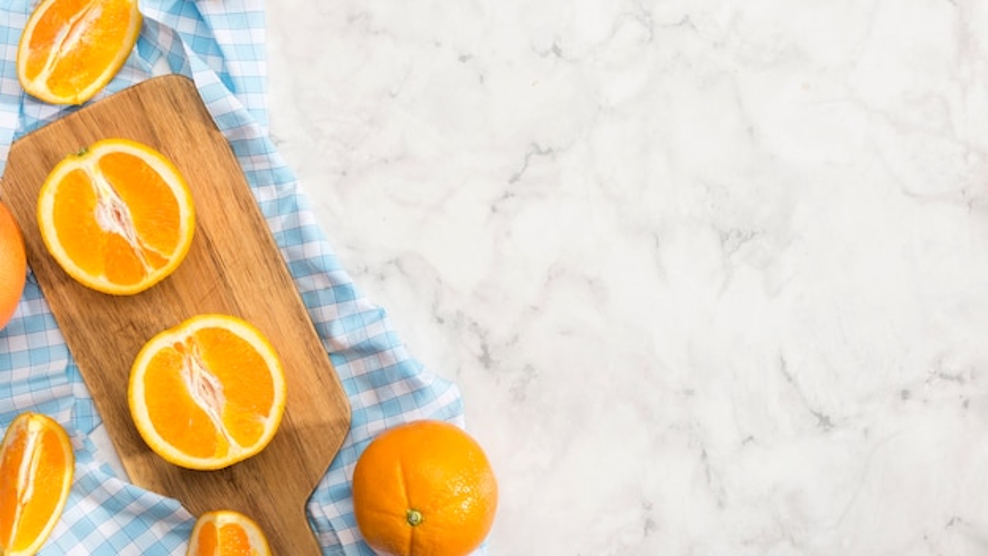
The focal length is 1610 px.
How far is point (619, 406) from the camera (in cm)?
82.5
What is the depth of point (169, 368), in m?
0.763
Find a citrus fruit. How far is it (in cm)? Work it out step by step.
Pixel: (117, 217)
Edges: (46, 179), (187, 253)
Span in pixels = √((187 − 46)² + (253 − 179)²) = 159 px
Physical span ≈ 7.5 cm
Distance = focal length × physical span / span in pixels = 1610 × 7.5 / 159 = 75.9 cm
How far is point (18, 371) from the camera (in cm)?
78.5
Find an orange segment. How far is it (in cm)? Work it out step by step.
Pixel: (207, 392)
Edges: (138, 428), (278, 357)
Span in pixels = √((278 − 138)² + (428 − 357)²) = 157 px
Physical span ≈ 7.5 cm
Distance = focal length × physical span / span in pixels = 1610 × 7.5 / 157 = 76.9 cm
